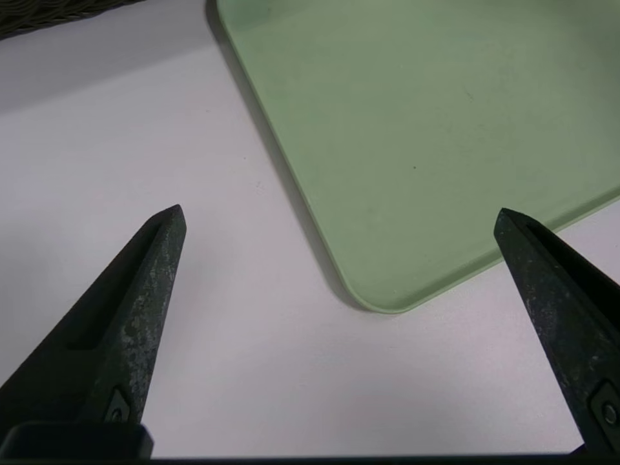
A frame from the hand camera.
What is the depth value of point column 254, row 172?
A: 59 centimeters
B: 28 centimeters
B
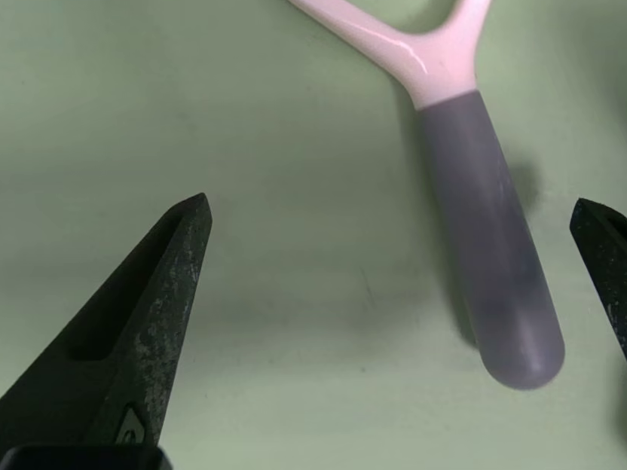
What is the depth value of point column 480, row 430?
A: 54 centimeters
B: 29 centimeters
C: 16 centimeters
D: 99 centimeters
C
